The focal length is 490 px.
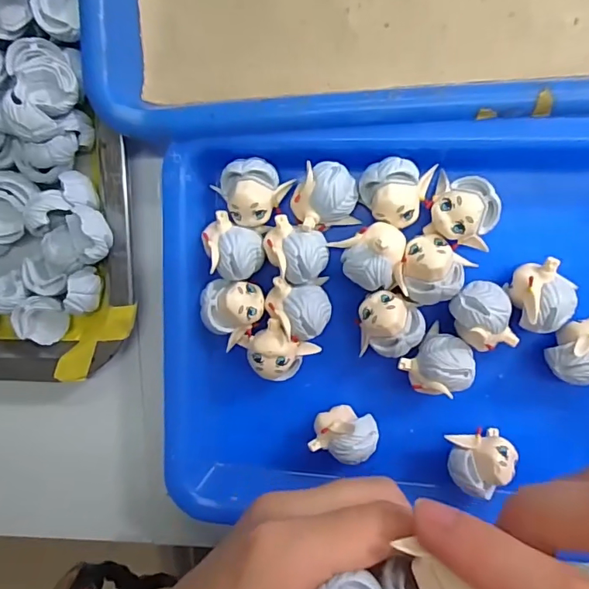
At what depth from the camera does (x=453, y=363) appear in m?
0.195

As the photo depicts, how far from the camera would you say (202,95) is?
0.714ft

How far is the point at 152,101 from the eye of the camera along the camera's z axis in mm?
215

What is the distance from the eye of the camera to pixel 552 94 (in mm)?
178

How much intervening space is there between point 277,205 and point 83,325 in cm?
11.5

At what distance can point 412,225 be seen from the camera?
0.666ft

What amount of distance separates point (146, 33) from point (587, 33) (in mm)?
185

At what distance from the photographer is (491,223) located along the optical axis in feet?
0.646

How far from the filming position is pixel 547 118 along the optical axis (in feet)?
0.596

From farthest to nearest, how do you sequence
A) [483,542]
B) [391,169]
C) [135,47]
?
[135,47]
[391,169]
[483,542]

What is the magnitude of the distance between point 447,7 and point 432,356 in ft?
0.478

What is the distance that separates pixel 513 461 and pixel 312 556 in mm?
102

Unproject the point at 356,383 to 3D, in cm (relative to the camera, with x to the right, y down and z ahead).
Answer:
(2.8, 4.0, 22.1)

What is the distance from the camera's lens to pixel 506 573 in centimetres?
12.4

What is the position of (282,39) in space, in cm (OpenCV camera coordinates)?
(-0.5, -11.2, 21.4)

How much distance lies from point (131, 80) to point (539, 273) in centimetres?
19.0

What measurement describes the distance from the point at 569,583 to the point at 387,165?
5.75 inches

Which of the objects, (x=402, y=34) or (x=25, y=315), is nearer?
(x=402, y=34)

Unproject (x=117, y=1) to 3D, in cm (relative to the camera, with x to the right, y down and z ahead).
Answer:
(-7.5, -12.4, 20.6)

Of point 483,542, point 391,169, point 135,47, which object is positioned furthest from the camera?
point 135,47

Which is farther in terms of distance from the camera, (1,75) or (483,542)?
(1,75)

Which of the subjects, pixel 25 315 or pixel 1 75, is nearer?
pixel 1 75

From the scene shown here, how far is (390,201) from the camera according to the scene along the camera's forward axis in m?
0.192
